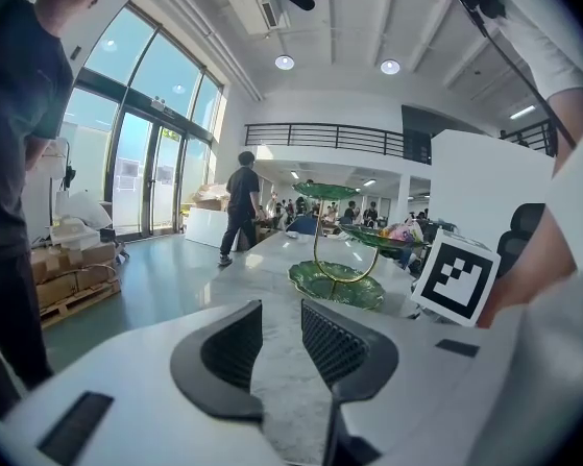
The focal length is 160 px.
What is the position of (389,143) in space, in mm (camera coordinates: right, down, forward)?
(2863, -2546, 3787)

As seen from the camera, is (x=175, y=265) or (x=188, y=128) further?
(x=188, y=128)

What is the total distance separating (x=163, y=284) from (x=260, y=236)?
233.5 centimetres

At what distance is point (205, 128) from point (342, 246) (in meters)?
4.330

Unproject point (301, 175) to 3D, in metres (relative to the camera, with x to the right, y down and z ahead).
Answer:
(0.443, -2.343, 6.190)

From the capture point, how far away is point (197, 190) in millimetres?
3152

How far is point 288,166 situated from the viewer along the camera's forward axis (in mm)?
4919

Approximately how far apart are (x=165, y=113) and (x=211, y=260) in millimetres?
2879

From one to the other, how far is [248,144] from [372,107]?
3962 mm

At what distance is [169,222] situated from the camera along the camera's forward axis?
2.806m

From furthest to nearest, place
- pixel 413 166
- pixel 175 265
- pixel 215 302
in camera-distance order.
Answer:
pixel 413 166
pixel 175 265
pixel 215 302

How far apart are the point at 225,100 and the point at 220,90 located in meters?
0.473

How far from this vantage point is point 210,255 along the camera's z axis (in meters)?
2.291

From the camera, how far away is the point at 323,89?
3.678 meters

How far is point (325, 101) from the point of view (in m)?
3.787

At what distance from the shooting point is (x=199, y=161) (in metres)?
3.271

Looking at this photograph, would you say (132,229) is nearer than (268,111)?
Yes

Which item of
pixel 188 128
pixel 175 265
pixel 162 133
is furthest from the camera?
pixel 188 128

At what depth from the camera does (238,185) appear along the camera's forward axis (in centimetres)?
184.0

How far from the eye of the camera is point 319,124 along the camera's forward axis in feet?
13.011

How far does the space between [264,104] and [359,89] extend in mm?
2983

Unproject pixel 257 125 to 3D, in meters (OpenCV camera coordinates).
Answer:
(-1.035, -3.353, 4.228)

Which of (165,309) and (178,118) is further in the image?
(178,118)
